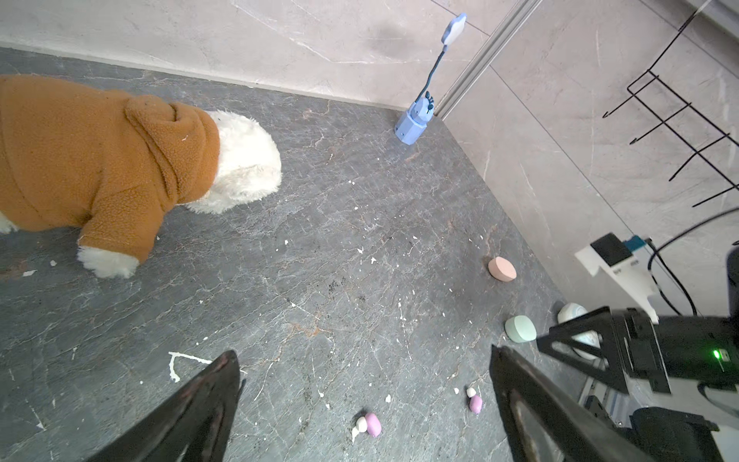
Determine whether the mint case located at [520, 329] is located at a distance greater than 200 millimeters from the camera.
Yes.
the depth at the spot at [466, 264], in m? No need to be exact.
0.51
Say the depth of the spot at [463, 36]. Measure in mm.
661
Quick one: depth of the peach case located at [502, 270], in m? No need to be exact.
0.52
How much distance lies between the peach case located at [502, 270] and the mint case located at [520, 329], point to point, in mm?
109
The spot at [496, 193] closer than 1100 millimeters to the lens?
Yes.
